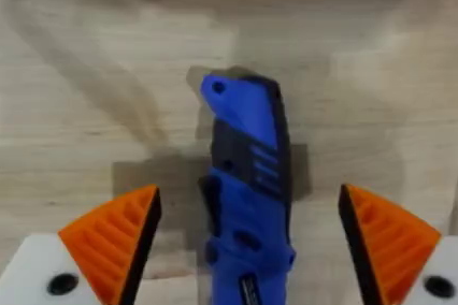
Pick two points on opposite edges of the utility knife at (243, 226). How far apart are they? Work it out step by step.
True span ≈ 4.6 cm
Edges: (209, 228), (289, 225)
Span in pixels = √((289 - 209)² + (228 - 225)²) = 80 px
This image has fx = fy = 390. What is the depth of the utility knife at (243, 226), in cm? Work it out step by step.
Depth = focal length × true span / span in pixels = 390 × 4.6 / 80 = 22.4 cm
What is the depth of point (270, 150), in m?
0.215
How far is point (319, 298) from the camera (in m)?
0.283
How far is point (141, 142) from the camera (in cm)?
24.0
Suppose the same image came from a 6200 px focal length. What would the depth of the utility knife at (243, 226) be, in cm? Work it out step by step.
Depth = focal length × true span / span in pixels = 6200 × 4.6 / 80 = 356.5 cm
